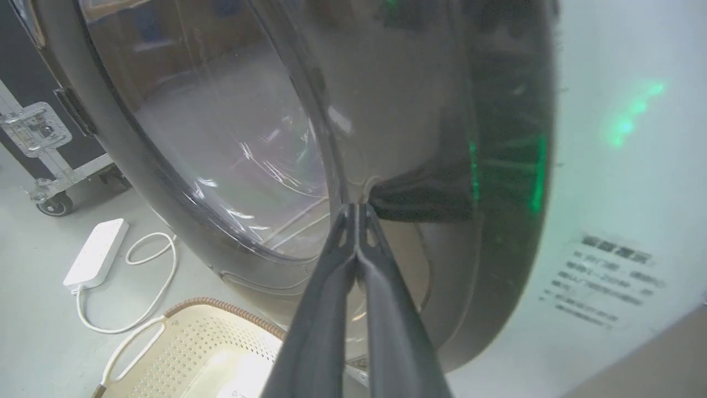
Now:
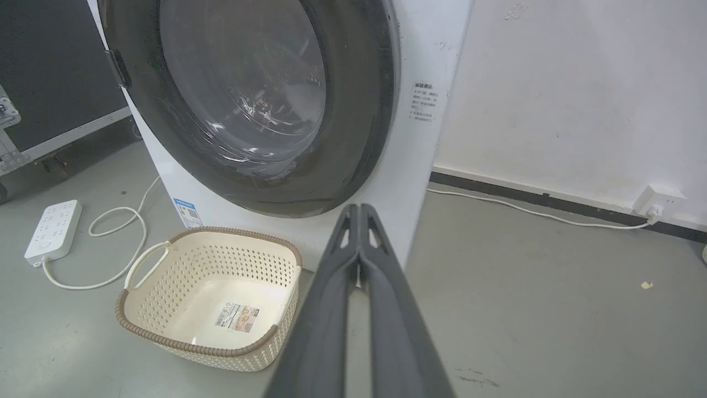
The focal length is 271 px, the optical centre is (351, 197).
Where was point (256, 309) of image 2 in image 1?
out of view
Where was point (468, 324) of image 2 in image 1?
out of view
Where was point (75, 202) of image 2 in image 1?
[121, 221]
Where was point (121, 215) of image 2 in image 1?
[159, 241]
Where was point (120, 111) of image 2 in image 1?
hidden
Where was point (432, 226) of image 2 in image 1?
hidden
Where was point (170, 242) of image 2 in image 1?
[166, 316]
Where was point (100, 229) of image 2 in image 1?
[137, 256]
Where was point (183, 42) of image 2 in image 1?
[140, 73]
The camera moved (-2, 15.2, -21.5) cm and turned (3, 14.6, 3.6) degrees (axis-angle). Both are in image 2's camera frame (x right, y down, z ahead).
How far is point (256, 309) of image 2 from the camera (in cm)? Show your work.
In image 1: out of view, so can't triangulate
Estimated depth ≈ 60.2 cm
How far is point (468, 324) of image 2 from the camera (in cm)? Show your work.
In image 1: out of view, so can't triangulate
Estimated depth ≈ 60.0 cm
